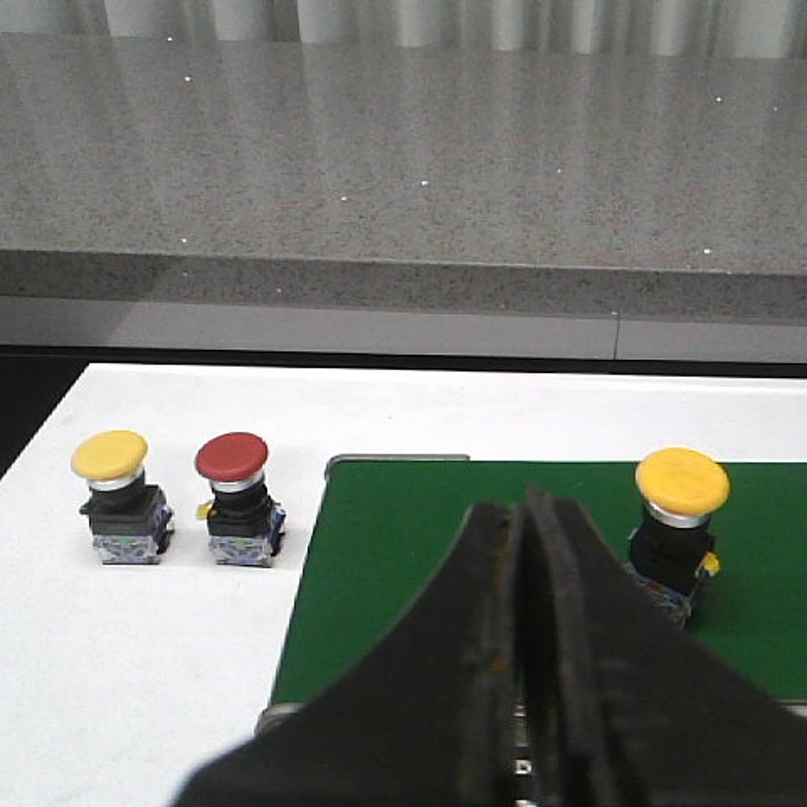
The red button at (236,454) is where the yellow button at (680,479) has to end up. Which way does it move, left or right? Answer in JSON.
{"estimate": "left"}

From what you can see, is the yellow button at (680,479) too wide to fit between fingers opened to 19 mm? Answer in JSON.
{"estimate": true}

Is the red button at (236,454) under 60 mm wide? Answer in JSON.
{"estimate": true}

